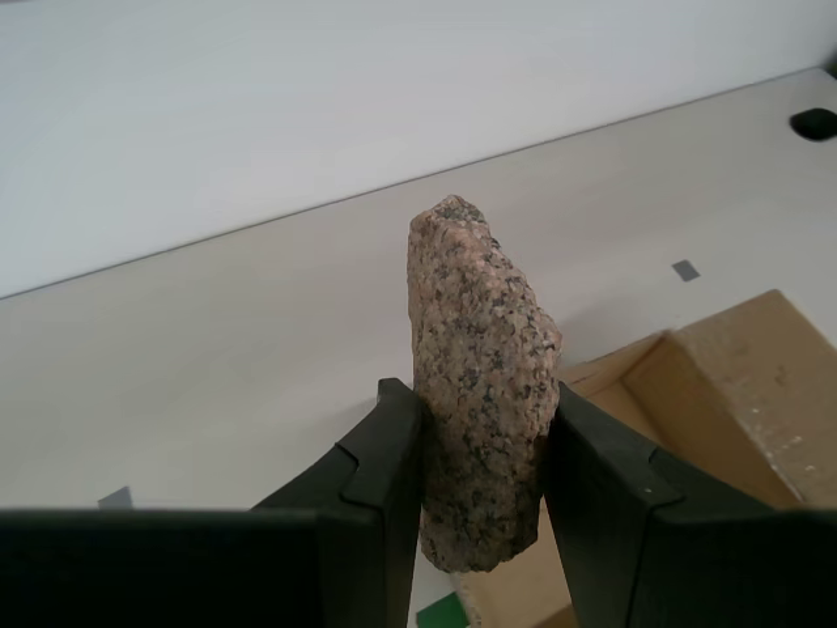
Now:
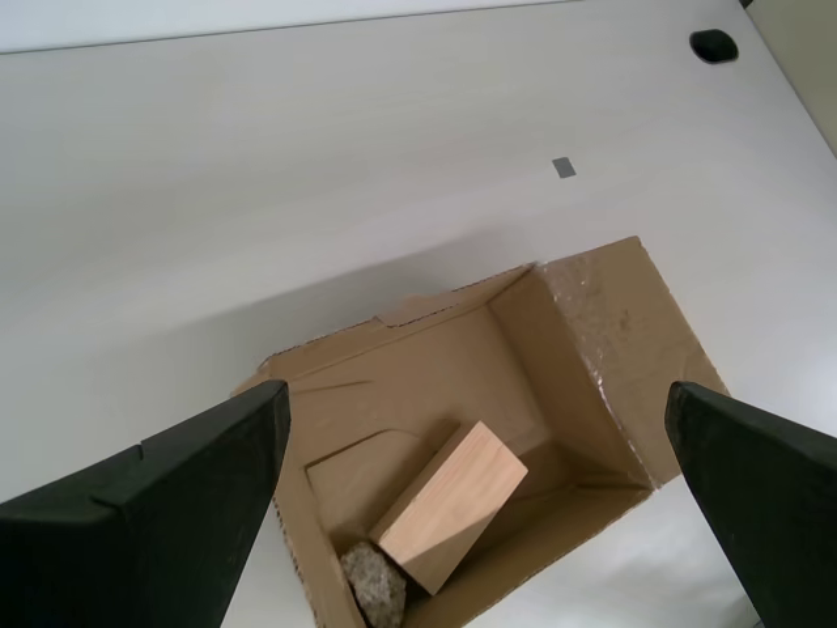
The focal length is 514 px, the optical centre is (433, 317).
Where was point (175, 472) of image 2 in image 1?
on the gripper
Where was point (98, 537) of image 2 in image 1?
on the gripper
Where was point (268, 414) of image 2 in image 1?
on the gripper
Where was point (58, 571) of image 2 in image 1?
on the gripper
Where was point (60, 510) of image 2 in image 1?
on the gripper
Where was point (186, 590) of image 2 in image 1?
on the gripper
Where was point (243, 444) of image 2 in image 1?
on the gripper
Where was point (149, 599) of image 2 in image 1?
on the gripper
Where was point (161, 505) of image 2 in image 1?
on the gripper
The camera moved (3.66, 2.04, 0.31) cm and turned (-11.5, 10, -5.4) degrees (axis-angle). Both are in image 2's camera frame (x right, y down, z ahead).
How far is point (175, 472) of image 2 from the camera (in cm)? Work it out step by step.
Match in image 1: it moves with the camera, so can't triangulate
Depth by eye: about 6.7 cm
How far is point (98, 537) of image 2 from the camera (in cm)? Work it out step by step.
Match in image 1: it moves with the camera, so can't triangulate
Depth by eye: about 5.4 cm
